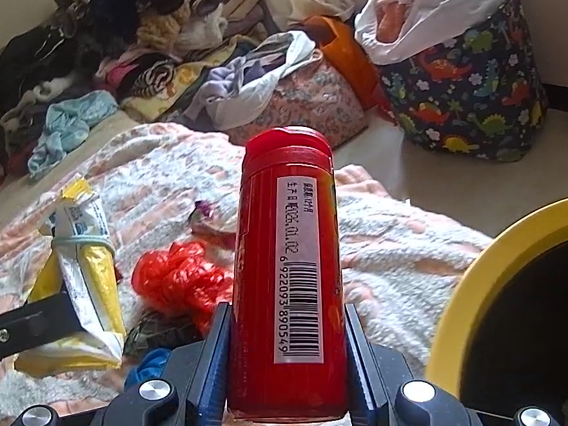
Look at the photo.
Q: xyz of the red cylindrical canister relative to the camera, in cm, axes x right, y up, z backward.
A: [0.0, -3.6, -9.2]
